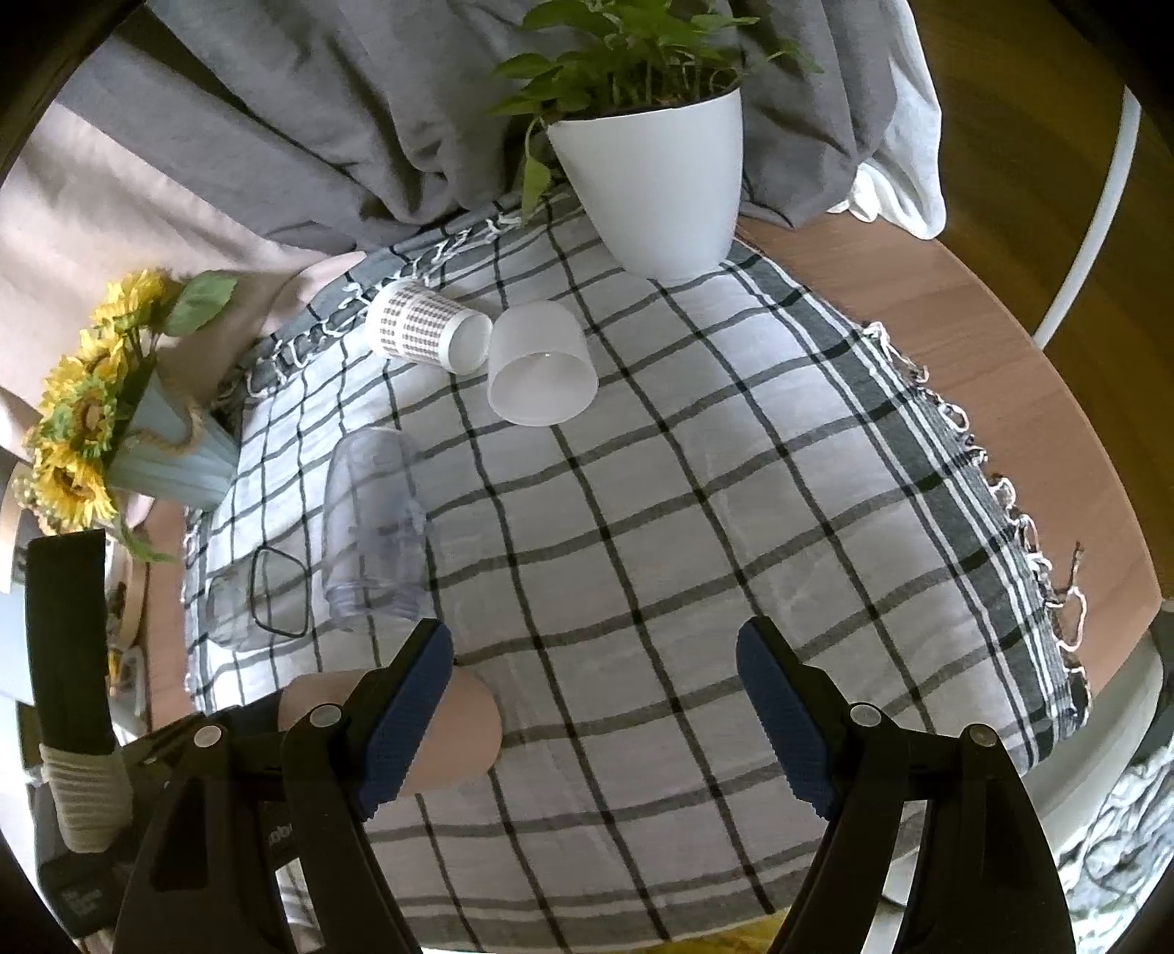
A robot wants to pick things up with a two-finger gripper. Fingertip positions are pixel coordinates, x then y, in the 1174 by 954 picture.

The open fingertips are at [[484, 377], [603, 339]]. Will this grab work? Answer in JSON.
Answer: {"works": true}

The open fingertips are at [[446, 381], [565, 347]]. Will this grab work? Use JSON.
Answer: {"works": false, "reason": "finger_hits_object"}

